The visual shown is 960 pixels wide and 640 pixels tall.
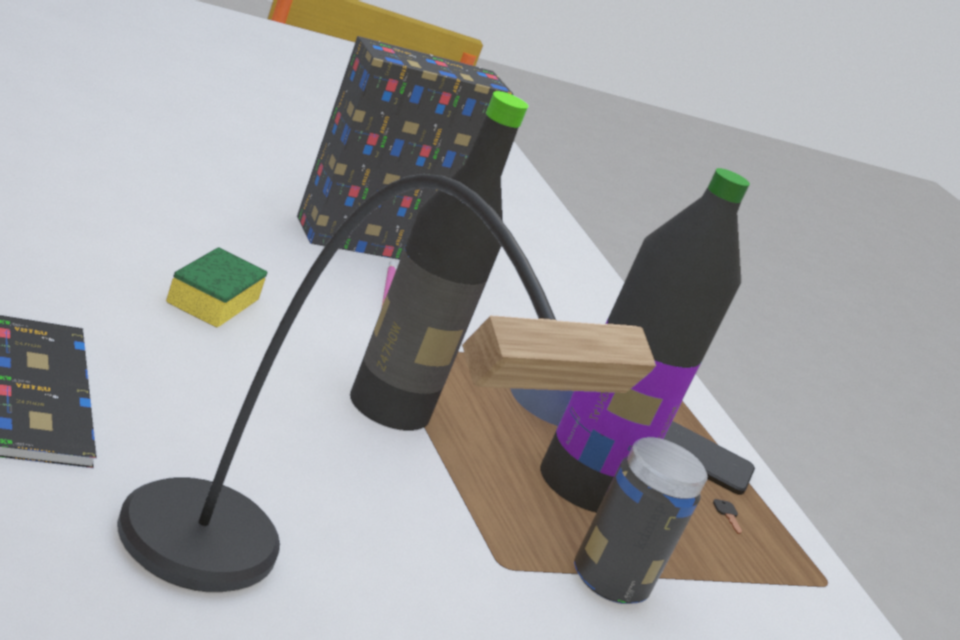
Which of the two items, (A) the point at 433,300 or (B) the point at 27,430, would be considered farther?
(A) the point at 433,300

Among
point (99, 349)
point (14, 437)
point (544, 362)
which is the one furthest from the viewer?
point (99, 349)

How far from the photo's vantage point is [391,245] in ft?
4.916

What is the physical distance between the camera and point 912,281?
5.455m

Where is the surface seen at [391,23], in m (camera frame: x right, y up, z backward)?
(-0.174, 0.582, -2.684)

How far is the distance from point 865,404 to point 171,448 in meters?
3.393

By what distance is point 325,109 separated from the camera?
73.36 inches

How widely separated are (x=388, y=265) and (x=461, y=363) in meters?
0.184

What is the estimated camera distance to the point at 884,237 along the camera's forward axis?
588.3cm

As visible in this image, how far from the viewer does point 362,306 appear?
4.524 ft

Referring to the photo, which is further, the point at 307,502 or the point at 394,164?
the point at 394,164

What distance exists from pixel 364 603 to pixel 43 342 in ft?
1.136

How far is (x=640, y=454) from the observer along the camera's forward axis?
41.11 inches

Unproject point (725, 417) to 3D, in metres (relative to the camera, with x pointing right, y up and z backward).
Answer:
(0.262, -0.104, -1.462)

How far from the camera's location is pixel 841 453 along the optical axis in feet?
12.326

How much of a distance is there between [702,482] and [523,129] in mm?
4387

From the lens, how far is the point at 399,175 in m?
1.456

